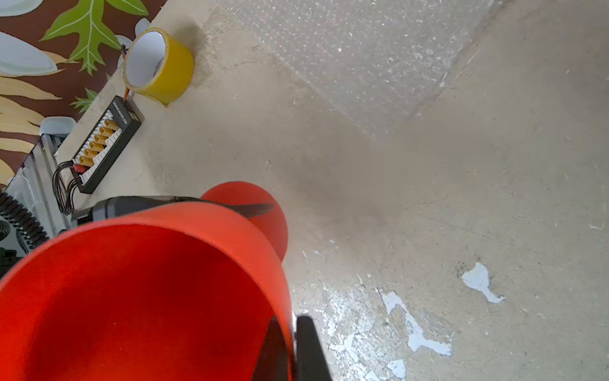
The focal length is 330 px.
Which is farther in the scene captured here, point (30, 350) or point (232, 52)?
point (232, 52)

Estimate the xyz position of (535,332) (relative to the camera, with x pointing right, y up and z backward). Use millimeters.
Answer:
(172, -97, -271)

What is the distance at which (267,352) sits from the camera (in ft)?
0.27

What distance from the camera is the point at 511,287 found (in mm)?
280

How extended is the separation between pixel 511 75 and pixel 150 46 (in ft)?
1.46

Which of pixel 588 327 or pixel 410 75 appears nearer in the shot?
pixel 588 327

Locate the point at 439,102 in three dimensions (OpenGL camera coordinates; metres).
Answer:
(0.129, 0.080, -0.316)

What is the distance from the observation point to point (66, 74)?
1.781ft

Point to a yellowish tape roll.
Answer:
(158, 65)

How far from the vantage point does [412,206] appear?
0.32 m

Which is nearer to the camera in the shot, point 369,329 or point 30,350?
point 30,350

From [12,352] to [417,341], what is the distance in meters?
0.28

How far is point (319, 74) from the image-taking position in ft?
1.22

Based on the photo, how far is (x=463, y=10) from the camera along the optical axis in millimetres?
316

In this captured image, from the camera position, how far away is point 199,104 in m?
0.44

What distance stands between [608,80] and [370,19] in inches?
8.30

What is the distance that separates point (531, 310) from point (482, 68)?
191 mm

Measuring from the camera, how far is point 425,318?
0.30 metres

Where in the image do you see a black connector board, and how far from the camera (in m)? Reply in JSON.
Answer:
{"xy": [106, 145], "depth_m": 0.496}
